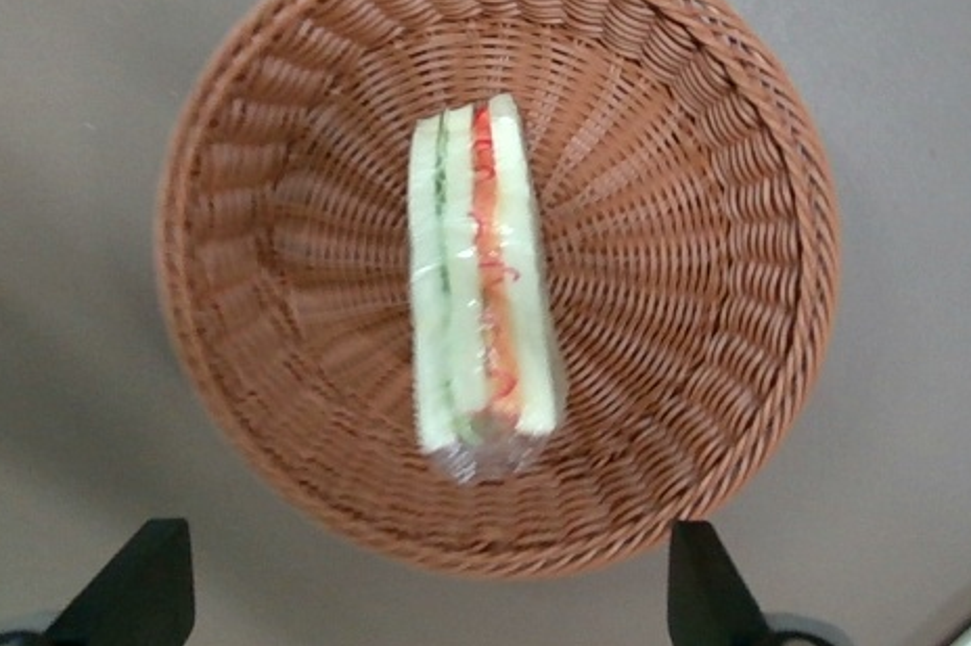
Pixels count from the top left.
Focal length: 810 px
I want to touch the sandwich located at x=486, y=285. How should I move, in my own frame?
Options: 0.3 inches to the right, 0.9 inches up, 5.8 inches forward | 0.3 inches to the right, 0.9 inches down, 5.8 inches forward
0.3 inches to the right, 0.9 inches up, 5.8 inches forward
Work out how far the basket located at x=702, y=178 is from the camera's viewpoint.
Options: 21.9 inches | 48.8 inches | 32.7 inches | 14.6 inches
14.6 inches
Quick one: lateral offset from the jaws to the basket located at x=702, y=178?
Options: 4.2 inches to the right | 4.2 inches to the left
4.2 inches to the right
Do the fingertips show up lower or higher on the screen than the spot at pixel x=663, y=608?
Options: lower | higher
higher
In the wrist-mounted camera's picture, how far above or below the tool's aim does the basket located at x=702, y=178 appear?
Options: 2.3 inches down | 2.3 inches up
2.3 inches up
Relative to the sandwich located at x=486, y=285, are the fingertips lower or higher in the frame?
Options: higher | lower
lower
